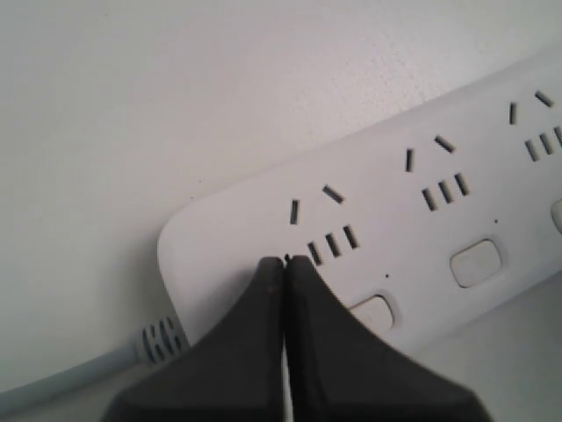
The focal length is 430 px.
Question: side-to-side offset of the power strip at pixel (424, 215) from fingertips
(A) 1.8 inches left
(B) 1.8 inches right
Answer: B

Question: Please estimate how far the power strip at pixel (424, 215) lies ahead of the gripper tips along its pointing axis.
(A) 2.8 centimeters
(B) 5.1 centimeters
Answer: A

